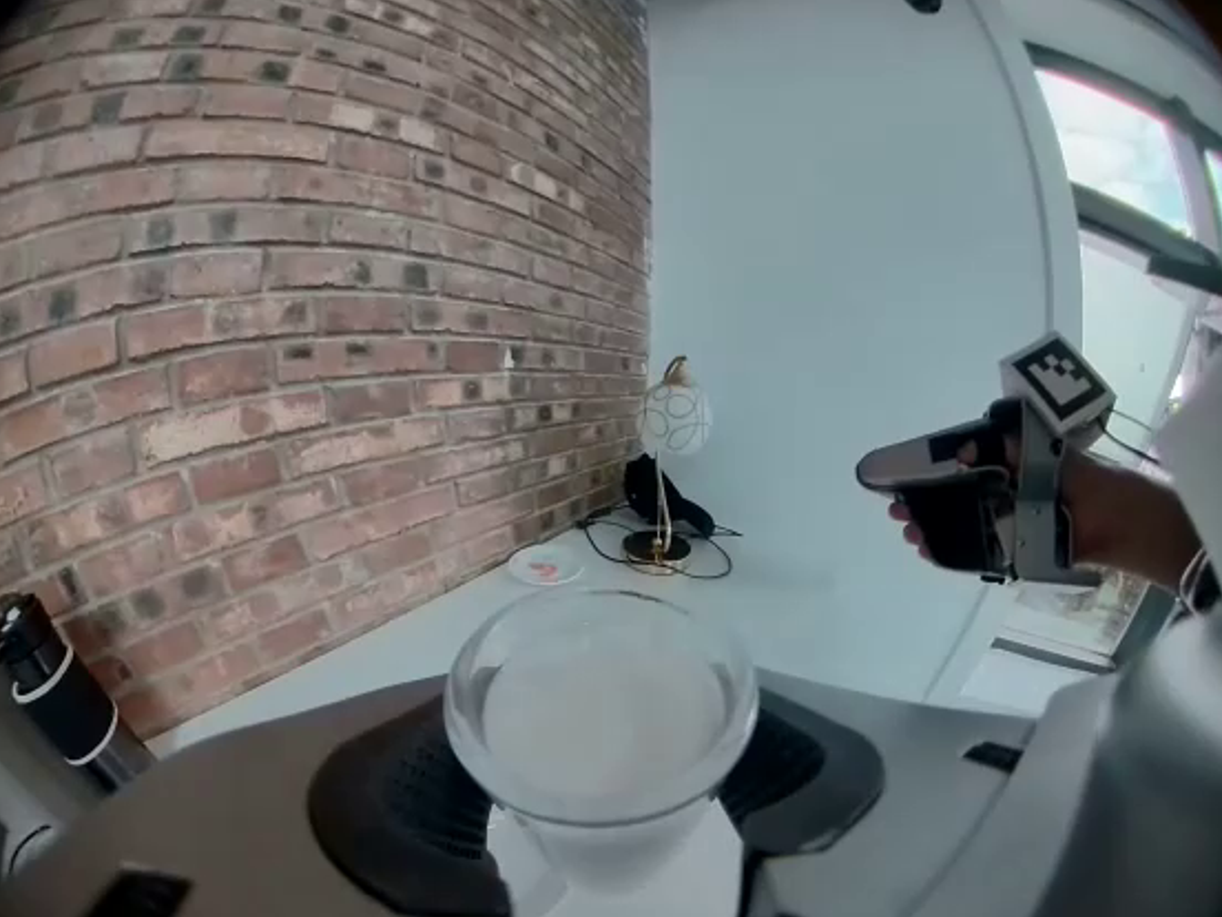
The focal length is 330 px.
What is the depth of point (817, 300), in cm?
65.4
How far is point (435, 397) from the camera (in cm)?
47.3
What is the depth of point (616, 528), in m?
0.838
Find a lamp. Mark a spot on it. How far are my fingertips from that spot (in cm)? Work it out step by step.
Where the fingertips would meet: pixel (625, 661), depth ≈ 11.0 cm
Lamp: pixel (674, 426), depth ≈ 50.5 cm
Forward = object depth - fingertip depth = 50.5 - 11.0 = 39.5 cm
Right of the fingertips ≈ 10.4 cm
Down from the fingertips ≈ -18.2 cm
Total distance = √(forward² + right² + down²) = √(39.5² + 10.4² + (-18.2)²) = 44.7 cm
